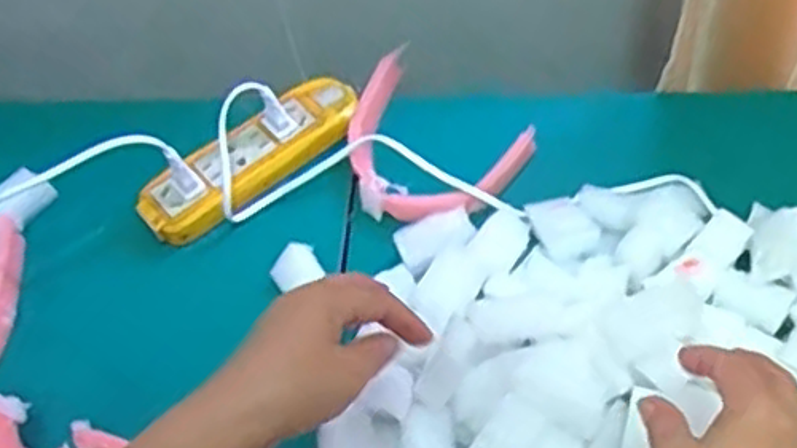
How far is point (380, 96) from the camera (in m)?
0.679
